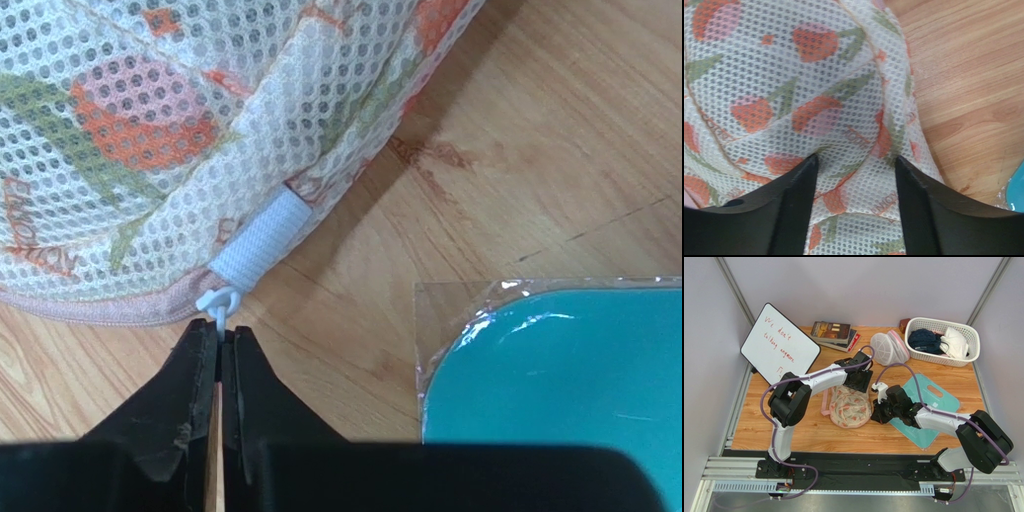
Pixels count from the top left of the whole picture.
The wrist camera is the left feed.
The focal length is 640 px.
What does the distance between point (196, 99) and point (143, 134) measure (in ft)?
0.040

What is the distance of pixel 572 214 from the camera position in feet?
0.497

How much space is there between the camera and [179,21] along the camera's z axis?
10.5 centimetres

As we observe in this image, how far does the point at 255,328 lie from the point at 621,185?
9.0 centimetres

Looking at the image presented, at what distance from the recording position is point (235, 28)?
10.8 cm

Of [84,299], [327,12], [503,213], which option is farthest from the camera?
[503,213]

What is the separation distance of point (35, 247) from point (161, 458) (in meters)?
0.076

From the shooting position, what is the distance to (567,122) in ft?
0.492

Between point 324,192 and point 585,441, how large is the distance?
0.276ft

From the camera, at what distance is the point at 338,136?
4.84 inches

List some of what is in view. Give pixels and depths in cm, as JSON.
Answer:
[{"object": "laundry bag", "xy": [90, 75], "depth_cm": 10.8}, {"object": "teal board", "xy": [641, 401], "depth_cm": 15.3}]

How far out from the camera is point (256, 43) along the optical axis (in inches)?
4.31

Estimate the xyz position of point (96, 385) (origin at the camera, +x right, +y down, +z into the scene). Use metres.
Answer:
(-0.072, 0.038, 0.178)

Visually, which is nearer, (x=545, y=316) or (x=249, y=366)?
(x=249, y=366)

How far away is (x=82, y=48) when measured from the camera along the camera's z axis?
0.106m

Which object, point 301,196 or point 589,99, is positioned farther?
point 589,99

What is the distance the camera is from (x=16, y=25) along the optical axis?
10.4cm

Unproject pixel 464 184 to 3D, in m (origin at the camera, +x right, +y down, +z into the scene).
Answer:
(0.028, -0.016, 0.155)
